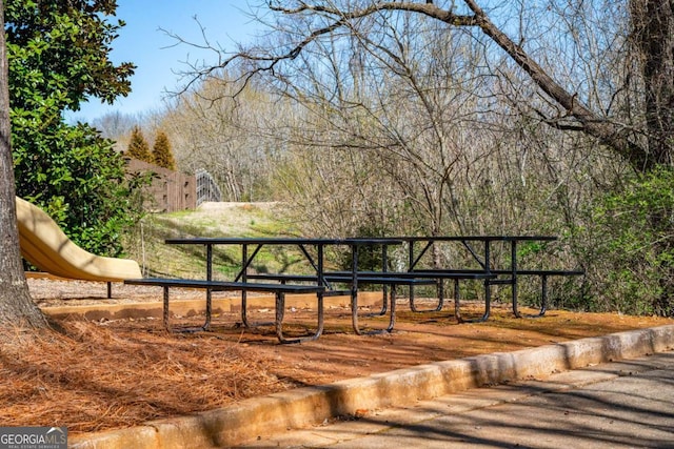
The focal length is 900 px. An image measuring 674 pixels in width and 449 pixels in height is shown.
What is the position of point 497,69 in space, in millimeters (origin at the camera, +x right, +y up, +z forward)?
(2170, 2092, 12094)

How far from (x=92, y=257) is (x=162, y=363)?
4359mm

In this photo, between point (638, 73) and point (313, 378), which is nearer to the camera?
point (313, 378)

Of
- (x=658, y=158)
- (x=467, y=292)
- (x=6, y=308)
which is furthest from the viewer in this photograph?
(x=467, y=292)

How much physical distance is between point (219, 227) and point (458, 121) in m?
18.3

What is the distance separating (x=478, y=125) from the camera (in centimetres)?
1353

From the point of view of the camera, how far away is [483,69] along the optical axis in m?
13.8

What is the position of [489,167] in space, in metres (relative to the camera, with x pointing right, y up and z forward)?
(2.35, 0.88, 13.80)

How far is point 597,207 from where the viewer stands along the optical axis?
1102 cm

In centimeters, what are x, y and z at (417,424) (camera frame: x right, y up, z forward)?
(46, -114, 508)

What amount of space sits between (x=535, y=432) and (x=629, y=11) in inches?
323

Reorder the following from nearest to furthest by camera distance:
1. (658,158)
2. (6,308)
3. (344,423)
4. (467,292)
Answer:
(344,423) → (6,308) → (658,158) → (467,292)

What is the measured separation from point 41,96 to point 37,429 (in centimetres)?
1024

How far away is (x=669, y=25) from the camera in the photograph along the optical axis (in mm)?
11320

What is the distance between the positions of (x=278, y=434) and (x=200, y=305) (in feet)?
19.8

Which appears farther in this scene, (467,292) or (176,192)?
(176,192)

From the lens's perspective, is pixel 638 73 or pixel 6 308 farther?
pixel 638 73

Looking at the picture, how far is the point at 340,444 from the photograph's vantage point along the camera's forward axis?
4590mm

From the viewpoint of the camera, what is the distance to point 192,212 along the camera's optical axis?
33438 millimetres

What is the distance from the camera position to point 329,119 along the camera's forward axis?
1468 cm

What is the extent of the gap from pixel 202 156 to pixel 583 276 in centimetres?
3253

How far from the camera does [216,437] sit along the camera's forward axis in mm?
4484

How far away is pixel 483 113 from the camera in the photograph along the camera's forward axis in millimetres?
12836
